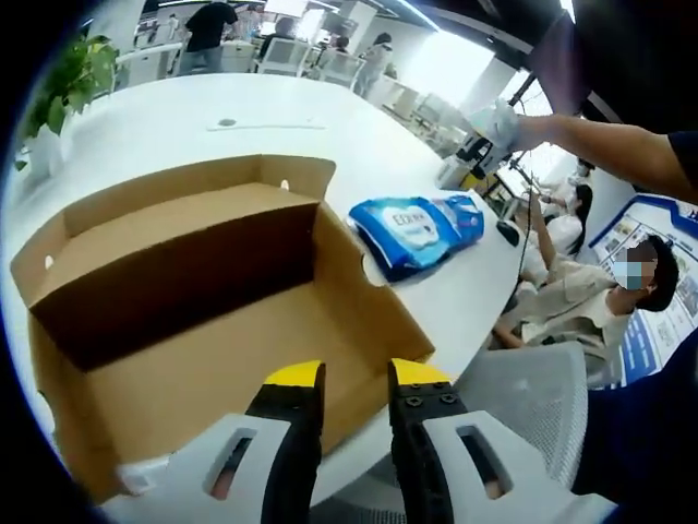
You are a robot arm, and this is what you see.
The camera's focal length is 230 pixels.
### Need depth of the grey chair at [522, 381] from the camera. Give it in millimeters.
192mm

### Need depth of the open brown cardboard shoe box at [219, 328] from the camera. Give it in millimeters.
173mm

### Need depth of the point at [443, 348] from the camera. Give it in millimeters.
263mm

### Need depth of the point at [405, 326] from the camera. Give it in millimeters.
162mm

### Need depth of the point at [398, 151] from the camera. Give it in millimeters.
596mm

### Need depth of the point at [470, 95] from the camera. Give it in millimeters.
3277mm

